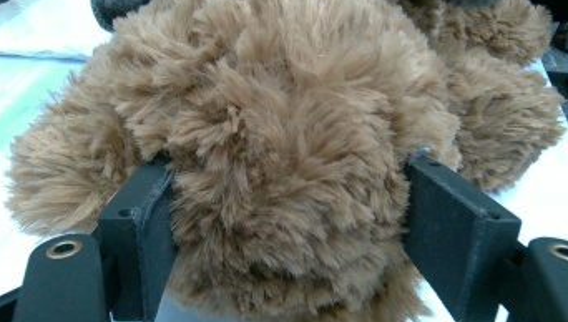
The estimated depth of the spot at pixel x=316, y=251 from the camera is 85 mm.
The range from the camera to the spot at pixel x=510, y=133 is 151 mm.
The spot at pixel x=430, y=98 sits 101 mm from the camera.
The depth of the spot at pixel x=166, y=321 is 160 mm.
Between the spot at pixel x=324, y=115 and the spot at pixel x=535, y=178, the object deeper in the scene is the spot at pixel x=535, y=178.
The photo places the spot at pixel x=475, y=168 at a depth of 167 mm.
